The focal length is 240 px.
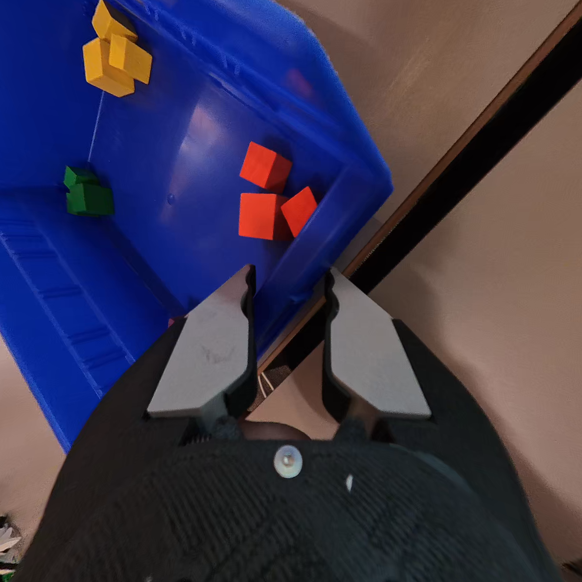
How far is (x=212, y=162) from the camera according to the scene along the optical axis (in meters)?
0.179

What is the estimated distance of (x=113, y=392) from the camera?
67 millimetres

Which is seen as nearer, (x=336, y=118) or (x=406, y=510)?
(x=406, y=510)

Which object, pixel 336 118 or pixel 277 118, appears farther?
pixel 277 118

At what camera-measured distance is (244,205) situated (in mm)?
147

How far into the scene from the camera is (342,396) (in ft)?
0.227

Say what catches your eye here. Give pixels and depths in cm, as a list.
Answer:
- blue box (346, 132): 7.5 cm

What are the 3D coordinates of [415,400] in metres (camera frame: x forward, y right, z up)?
(0.065, 0.033, -0.029)

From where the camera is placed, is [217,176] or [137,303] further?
[137,303]

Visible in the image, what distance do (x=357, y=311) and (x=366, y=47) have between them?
0.455 feet

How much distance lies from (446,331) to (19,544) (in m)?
1.420

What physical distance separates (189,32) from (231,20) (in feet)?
0.163

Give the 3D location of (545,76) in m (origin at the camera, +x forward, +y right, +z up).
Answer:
(0.101, 0.105, 0.089)

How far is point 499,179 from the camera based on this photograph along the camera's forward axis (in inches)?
4.36

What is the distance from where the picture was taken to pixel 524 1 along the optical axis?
0.099m

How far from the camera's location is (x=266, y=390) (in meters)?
0.198

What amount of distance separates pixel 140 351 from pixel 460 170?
24.5 cm

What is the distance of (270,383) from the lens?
0.195 meters
